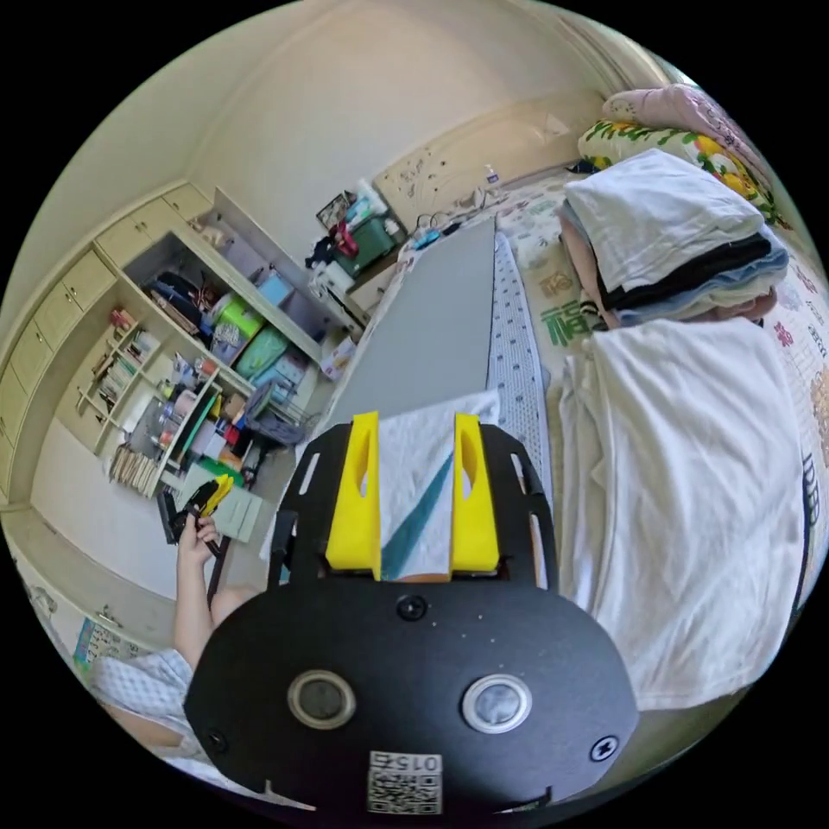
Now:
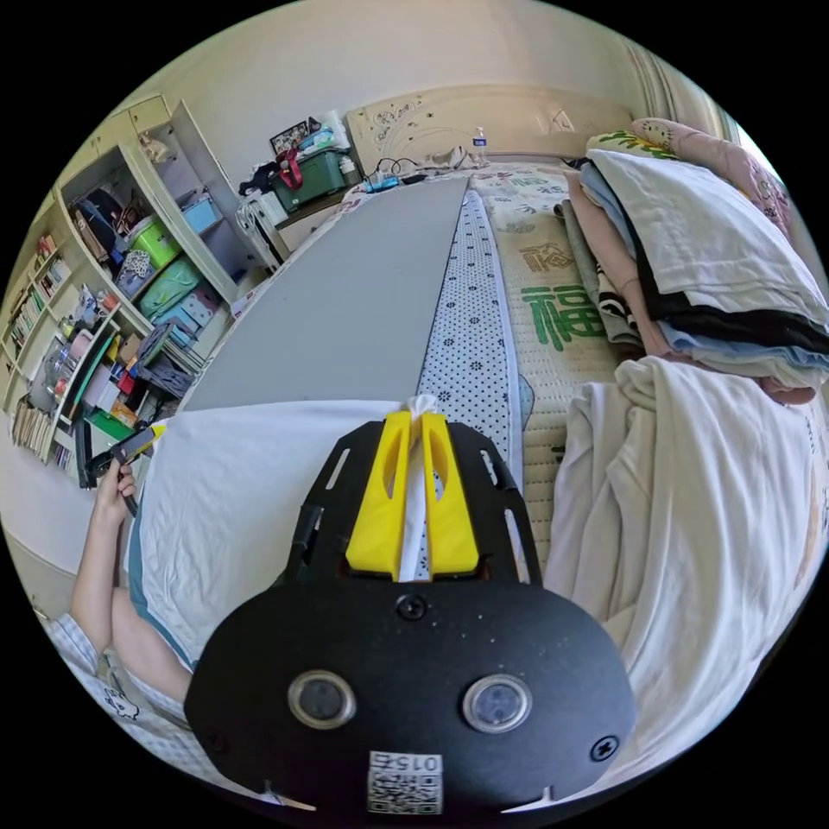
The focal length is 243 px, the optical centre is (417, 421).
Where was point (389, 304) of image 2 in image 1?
[458, 345]
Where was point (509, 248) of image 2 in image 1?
[532, 283]
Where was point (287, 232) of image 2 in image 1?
[357, 295]
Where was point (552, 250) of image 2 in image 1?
[559, 277]
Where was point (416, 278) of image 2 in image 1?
[472, 324]
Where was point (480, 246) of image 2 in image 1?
[512, 288]
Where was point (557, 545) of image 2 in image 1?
[565, 450]
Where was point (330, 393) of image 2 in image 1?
[434, 402]
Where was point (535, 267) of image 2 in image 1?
[549, 294]
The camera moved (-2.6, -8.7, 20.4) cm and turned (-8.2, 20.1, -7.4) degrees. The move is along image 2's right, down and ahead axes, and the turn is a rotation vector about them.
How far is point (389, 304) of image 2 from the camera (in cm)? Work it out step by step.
Match in image 1: (458, 345)
Lens distortion: small
With the camera's turn undone = (458, 345) rotated by (8.2, -20.1, 7.4) degrees = (384, 306)
Parallax in x = 384 - 389 = -5 px, too small to triangulate
Estimated depth ≈ 37.2 cm
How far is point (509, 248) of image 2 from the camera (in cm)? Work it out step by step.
Match in image 1: (532, 283)
Lens distortion: too large to triangulate
Estimated depth ≈ 40.9 cm
